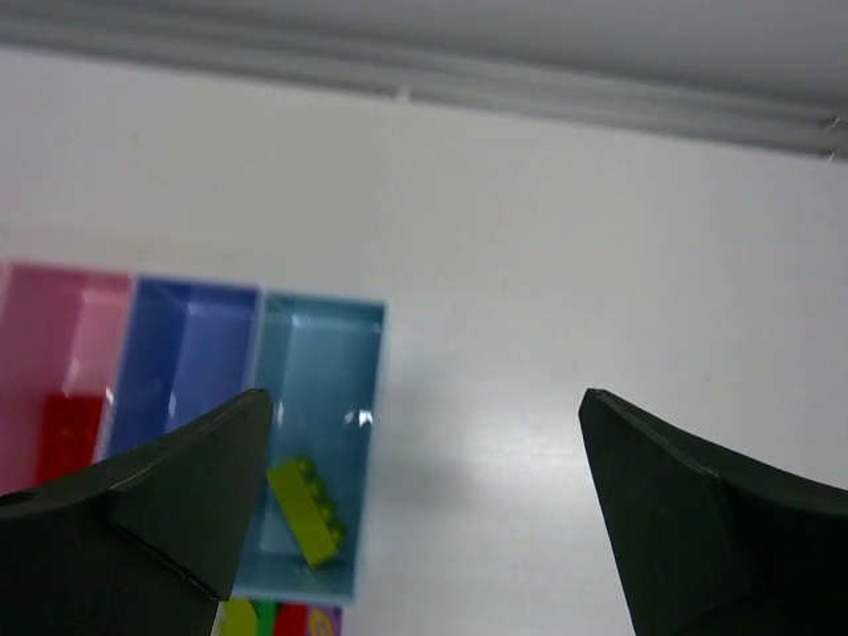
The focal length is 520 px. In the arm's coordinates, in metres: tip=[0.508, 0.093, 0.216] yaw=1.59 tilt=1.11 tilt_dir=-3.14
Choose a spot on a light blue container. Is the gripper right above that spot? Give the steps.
Light blue container: pixel (319, 345)
Spot straight below the gripper: (418, 435)
Offset right in the image ≈ -0.070 m
Offset up in the image ≈ 0.061 m
Image right, in the arm's axes = (cos(yaw), sin(yaw)) = (cos(1.59), sin(1.59)) = (-0.019, 1.000)
Image up, in the arm's axes = (-sin(yaw), cos(yaw)) = (-1.000, -0.019)
Move = offset right · image right + offset up · image up = -0.070 · (-0.019, 1.000) + 0.061 · (-1.000, -0.019) = (-0.060, -0.071) m
Goal = tip + move = (0.508, 0.093) + (-0.060, -0.071) = (0.448, 0.022) m
Length of the move = √((-0.060)² + (-0.071)²) = 0.093 m
Lined up (within 0.02 m)? 0.093 ≥ 0.02, so no
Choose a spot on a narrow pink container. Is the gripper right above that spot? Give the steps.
Narrow pink container: pixel (62, 317)
Spot straight below the gripper: (418, 435)
Offset right in the image ≈ -0.239 m
Offset up in the image ≈ 0.077 m
Image right, in the arm's axes = (cos(yaw), sin(yaw)) = (cos(1.59), sin(1.59)) = (-0.019, 1.000)
Image up, in the arm's axes = (-sin(yaw), cos(yaw)) = (-1.000, -0.019)
Move = offset right · image right + offset up · image up = -0.239 · (-0.019, 1.000) + 0.077 · (-1.000, -0.019) = (-0.072, -0.240) m
Goal = tip + move = (0.508, 0.093) + (-0.072, -0.240) = (0.436, -0.147) m
Length of the move = √((-0.072)² + (-0.240)²) = 0.251 m
Lined up (within 0.02 m)? 0.251 ≥ 0.02, so no
